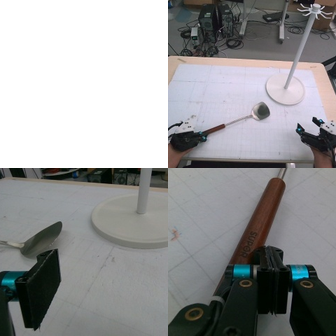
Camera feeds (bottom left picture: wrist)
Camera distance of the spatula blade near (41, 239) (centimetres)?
Its depth is about 27.1 centimetres.
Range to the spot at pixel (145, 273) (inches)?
8.0 inches or so.
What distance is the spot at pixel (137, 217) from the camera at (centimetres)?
The camera is 29.3 centimetres from the spot at pixel (137, 217).
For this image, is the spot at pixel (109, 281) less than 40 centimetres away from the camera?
Yep.
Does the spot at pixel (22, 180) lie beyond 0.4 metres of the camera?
Yep.
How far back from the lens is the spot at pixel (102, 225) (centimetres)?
28.8 centimetres from the camera.
